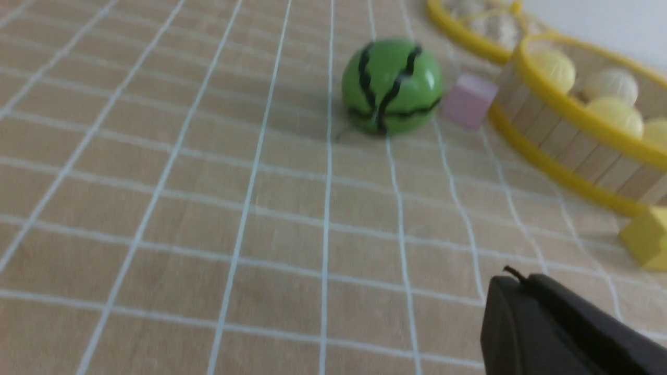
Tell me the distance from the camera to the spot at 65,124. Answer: Around 27.2 cm
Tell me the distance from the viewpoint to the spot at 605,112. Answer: Around 39.4 cm
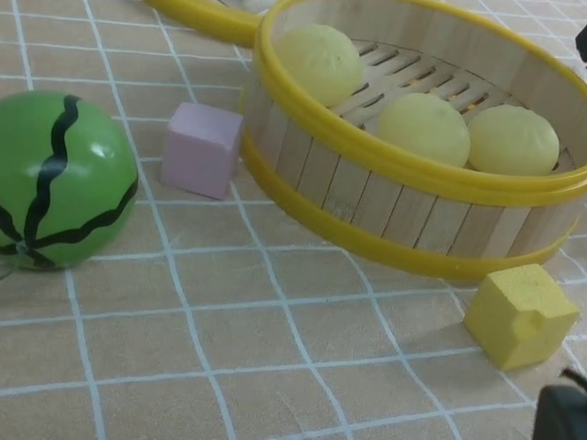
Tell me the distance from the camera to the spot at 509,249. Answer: Around 42.3 cm
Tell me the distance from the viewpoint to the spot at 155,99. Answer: Around 49.2 cm
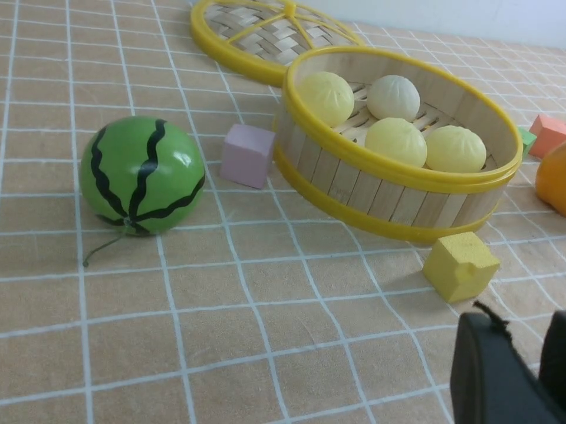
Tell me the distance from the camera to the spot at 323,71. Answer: Around 47.9 cm
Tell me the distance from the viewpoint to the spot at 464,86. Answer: Around 52.2 cm
